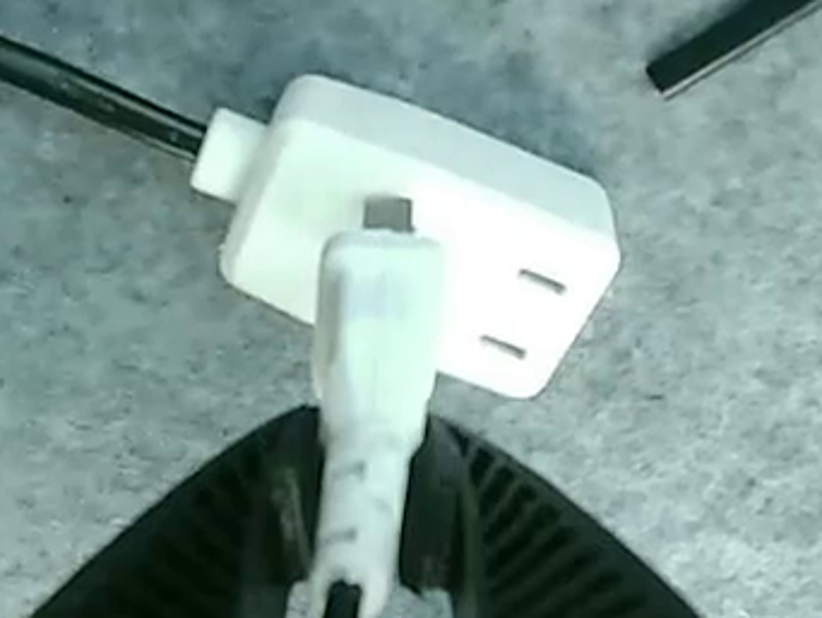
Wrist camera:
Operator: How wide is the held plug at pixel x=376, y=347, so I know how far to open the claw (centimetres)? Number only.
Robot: 1.1
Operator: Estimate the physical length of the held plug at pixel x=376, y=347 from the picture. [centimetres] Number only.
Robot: 3.6
